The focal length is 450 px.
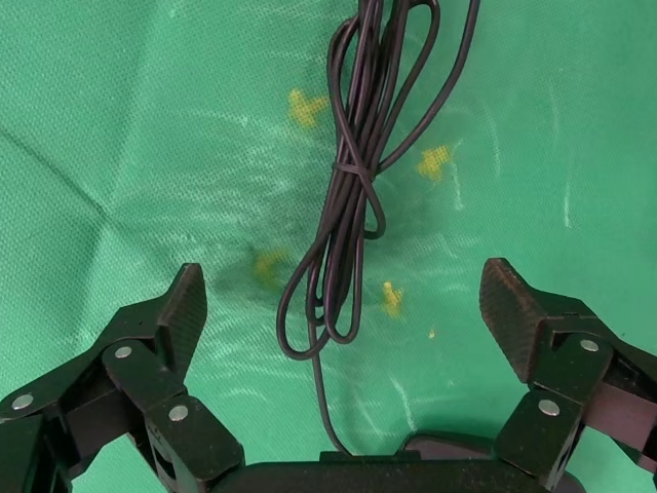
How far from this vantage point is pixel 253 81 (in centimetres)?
14.8

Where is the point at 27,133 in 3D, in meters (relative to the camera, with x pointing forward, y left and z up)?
(0.133, 0.092, 0.035)

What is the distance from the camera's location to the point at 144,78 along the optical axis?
139 millimetres

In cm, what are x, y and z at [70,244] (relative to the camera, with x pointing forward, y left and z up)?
(14.3, 8.4, 0.1)

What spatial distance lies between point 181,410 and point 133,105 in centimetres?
10.1

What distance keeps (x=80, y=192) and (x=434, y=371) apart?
0.507 feet

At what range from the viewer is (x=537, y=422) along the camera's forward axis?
79 millimetres

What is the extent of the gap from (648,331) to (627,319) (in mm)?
17

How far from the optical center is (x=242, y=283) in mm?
162

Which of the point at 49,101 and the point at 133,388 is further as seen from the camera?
the point at 49,101

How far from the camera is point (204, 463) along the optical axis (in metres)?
0.07

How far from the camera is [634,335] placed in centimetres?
22.5

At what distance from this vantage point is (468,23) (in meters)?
0.16

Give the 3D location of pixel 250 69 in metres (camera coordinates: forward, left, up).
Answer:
(0.147, 0.026, 0.058)

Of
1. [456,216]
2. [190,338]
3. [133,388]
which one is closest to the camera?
[133,388]

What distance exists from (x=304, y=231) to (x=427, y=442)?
10.8cm

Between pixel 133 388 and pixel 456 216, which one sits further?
pixel 456 216

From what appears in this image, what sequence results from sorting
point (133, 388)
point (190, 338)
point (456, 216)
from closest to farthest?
point (133, 388)
point (190, 338)
point (456, 216)

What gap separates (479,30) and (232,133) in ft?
0.33

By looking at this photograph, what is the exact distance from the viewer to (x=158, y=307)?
0.12 metres

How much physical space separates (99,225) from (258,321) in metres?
0.06

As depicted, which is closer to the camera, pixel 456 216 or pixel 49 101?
pixel 49 101

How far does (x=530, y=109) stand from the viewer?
0.18m
